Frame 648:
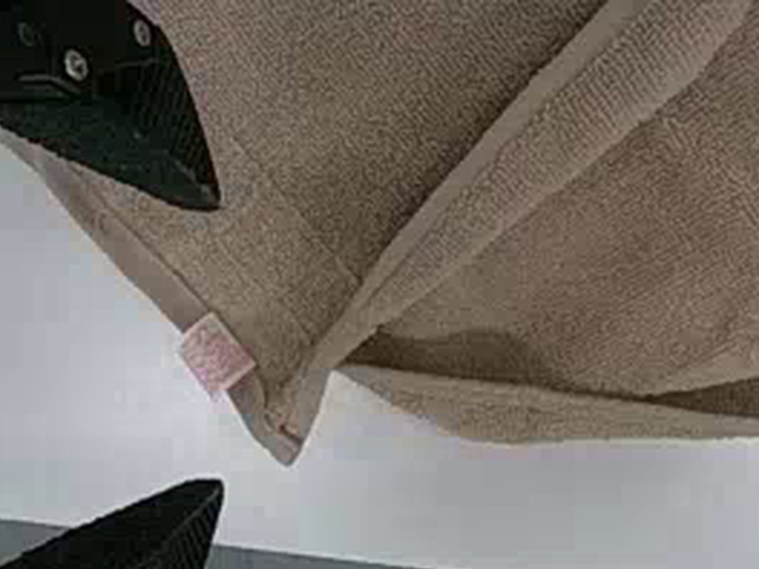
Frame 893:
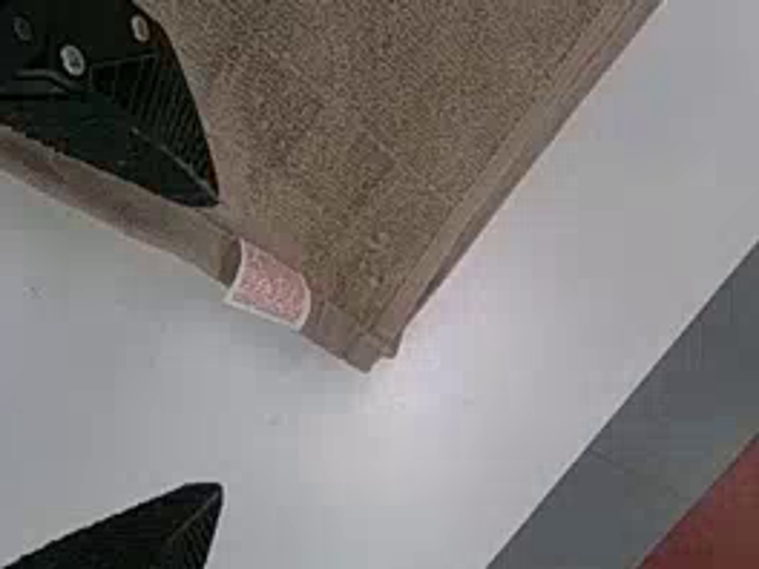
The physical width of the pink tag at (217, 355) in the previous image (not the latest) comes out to 2.0 cm.
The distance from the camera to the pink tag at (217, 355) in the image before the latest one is 24.1 cm.
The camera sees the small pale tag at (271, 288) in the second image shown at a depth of 20.2 cm.
